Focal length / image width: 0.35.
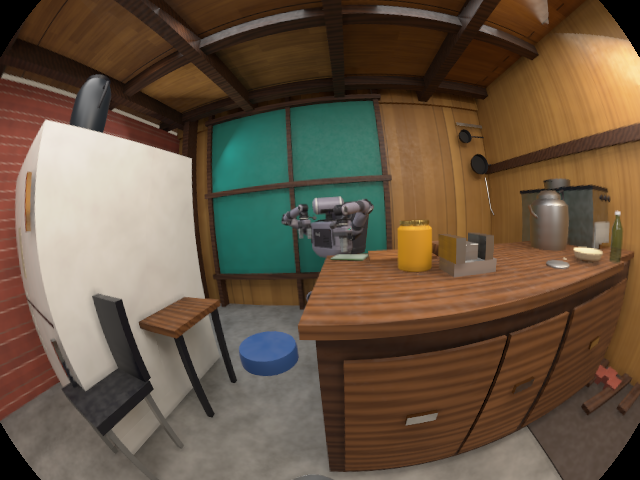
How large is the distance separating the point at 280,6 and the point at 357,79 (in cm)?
125.6

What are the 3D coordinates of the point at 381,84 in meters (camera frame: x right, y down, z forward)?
(0.675, -1.706, 1.956)

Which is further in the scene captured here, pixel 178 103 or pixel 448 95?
pixel 448 95

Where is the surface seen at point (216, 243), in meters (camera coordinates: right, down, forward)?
(-1.327, 0.045, 2.636)

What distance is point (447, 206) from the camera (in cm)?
236.3

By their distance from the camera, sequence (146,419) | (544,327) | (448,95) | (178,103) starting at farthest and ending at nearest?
1. (448,95)
2. (178,103)
3. (146,419)
4. (544,327)

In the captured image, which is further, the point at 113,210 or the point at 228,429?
the point at 228,429

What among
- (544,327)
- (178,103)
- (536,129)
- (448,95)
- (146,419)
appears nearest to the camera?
(544,327)

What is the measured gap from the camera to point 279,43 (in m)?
1.358

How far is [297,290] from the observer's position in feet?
8.817

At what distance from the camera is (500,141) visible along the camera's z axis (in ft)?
5.977

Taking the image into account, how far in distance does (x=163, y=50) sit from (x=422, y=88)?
2.655 meters

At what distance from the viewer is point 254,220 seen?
100.42 inches

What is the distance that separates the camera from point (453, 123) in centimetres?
221.6

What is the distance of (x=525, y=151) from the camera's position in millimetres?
1441

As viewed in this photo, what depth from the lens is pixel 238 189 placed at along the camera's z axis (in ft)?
8.062

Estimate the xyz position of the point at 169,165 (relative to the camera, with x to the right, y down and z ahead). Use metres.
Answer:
(-0.986, -0.488, 1.166)

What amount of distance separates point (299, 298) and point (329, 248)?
1102 mm

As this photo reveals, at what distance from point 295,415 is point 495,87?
361.3 centimetres

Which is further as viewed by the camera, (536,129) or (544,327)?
(536,129)

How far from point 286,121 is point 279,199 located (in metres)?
0.942

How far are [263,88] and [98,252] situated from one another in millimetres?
2328

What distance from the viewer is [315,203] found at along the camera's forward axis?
1.690 metres
